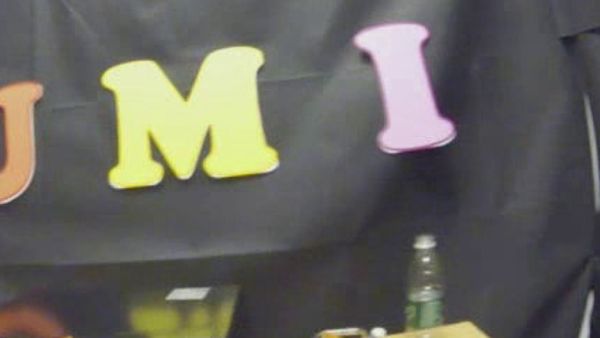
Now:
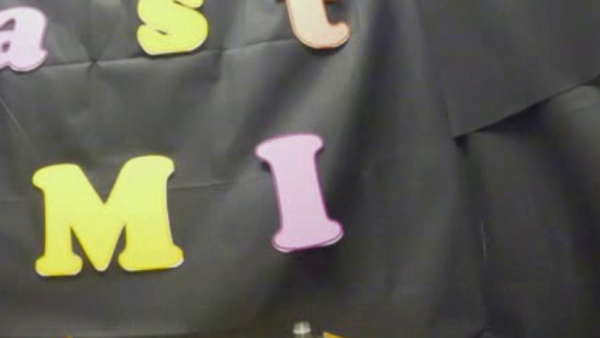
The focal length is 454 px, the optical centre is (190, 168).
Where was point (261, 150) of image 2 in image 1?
[361, 40]
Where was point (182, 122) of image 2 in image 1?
[270, 10]
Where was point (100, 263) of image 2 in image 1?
[184, 171]
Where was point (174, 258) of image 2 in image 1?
[268, 161]
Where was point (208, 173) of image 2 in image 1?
[302, 65]
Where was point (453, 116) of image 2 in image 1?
[559, 16]
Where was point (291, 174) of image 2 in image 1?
[395, 67]
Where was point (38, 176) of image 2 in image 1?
[109, 75]
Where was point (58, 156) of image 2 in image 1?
[130, 53]
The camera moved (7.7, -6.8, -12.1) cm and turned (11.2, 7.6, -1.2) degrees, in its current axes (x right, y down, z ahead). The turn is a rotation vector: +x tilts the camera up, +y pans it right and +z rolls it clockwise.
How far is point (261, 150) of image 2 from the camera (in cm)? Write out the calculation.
In image 1: (361, 40)
Lens distortion: too large to triangulate
Depth ≈ 108.7 cm
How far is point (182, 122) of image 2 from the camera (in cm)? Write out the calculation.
In image 1: (270, 10)
Lens distortion: too large to triangulate
Depth ≈ 117.8 cm
